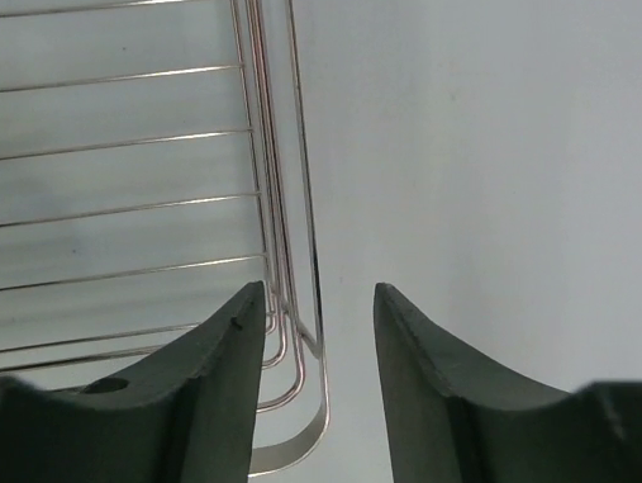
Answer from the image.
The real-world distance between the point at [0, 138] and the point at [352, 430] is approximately 24.5cm.
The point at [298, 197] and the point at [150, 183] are 7.6cm apart.
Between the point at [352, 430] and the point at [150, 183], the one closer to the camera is the point at [150, 183].
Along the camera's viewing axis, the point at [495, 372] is 8.2cm out.
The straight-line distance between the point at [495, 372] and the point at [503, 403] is 2.1cm.
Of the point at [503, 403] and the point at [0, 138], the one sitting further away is the point at [0, 138].
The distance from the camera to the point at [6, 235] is 24.7cm.
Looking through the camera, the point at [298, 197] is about 26.4cm away.
